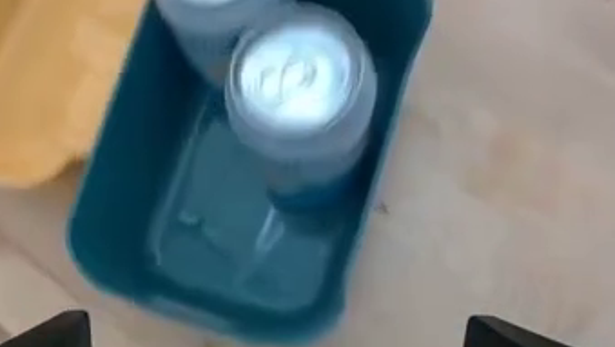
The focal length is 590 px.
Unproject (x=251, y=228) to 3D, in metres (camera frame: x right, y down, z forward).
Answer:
(-0.035, 0.033, 0.353)

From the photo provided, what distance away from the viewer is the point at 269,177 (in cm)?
29.8

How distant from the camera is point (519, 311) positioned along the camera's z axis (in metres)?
0.336

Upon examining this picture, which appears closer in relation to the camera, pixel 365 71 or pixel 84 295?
pixel 365 71

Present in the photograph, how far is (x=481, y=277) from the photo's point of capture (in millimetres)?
342

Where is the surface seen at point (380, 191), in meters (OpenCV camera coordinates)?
(0.041, 0.012, 0.358)

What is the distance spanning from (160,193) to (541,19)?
0.823 feet

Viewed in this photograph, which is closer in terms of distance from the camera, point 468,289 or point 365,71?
point 365,71

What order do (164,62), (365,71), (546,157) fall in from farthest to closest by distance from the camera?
1. (546,157)
2. (164,62)
3. (365,71)

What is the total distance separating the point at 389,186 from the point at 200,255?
12.0 cm

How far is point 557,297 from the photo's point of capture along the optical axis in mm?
337

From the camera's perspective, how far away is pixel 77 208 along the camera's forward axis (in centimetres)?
28.3

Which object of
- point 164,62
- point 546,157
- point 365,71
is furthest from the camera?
point 546,157

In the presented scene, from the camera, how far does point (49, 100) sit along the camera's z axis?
0.385 meters

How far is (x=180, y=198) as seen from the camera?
35.9cm

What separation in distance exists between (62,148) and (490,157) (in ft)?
0.876

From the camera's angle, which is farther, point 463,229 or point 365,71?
point 463,229

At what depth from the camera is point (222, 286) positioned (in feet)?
1.129

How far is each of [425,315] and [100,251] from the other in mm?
184

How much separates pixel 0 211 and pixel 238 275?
16.8 centimetres

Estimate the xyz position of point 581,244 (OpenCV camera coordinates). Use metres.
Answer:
(0.149, 0.040, 0.344)

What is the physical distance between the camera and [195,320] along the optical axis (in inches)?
10.93

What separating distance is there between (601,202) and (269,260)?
0.187 metres
